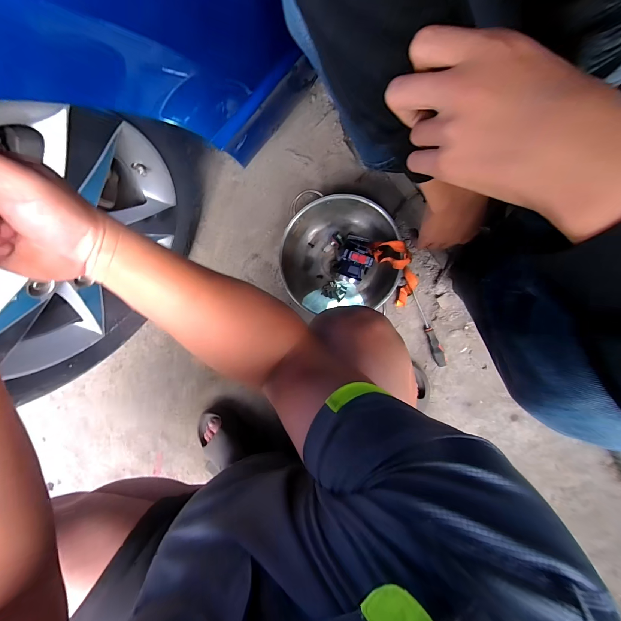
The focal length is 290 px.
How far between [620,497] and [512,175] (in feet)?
3.092

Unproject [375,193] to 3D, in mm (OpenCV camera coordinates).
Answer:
(147, -263, 657)

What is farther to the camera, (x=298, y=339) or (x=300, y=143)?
(x=300, y=143)

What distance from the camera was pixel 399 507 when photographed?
0.175 m

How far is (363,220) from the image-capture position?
65.6cm

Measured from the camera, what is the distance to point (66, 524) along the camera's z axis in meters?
0.402

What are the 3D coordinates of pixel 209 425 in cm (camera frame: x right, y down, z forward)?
(-25.1, 28.6, 72.6)

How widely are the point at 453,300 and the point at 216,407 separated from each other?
62.5 centimetres

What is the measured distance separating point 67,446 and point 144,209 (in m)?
0.706

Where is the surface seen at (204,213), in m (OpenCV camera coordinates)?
(-0.262, -0.239, 0.720)

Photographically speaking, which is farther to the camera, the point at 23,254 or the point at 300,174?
the point at 300,174

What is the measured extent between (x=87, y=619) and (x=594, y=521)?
108.2 centimetres

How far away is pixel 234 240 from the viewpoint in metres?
0.710

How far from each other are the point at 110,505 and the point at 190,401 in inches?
12.49

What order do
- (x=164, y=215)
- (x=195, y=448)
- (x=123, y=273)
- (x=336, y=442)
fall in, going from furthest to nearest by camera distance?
1. (x=195, y=448)
2. (x=164, y=215)
3. (x=123, y=273)
4. (x=336, y=442)

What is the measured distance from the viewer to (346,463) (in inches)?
8.51

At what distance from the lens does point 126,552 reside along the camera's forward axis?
1.309ft

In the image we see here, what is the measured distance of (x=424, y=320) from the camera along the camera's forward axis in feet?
2.219

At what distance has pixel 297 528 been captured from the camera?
0.704 feet

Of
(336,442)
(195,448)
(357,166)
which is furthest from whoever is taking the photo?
(195,448)

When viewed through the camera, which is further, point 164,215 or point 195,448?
point 195,448

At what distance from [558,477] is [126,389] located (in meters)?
1.107

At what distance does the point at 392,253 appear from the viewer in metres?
0.631
